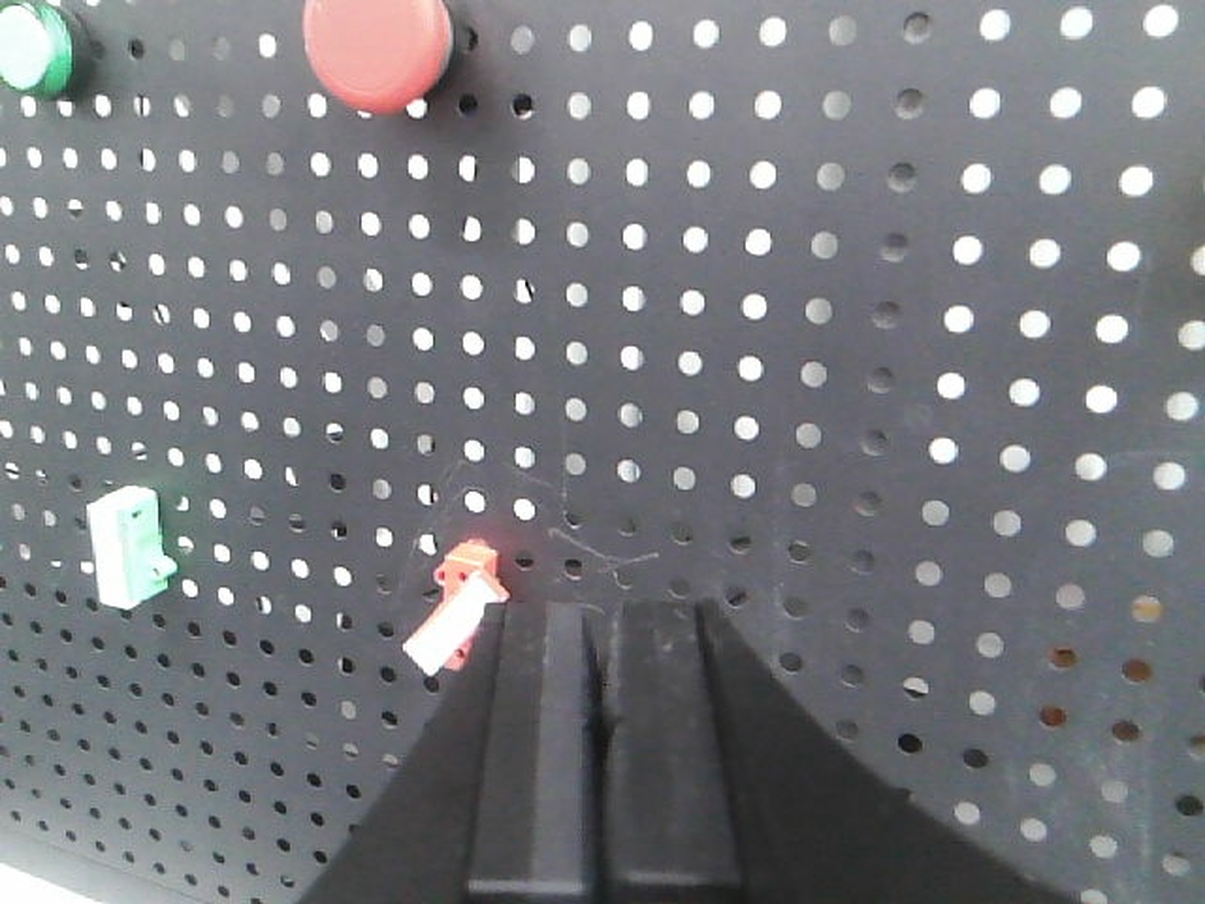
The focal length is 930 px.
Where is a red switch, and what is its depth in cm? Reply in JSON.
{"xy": [379, 55], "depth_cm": 22.7}
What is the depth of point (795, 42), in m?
0.22
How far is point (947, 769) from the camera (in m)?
0.24
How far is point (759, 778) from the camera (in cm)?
7.4
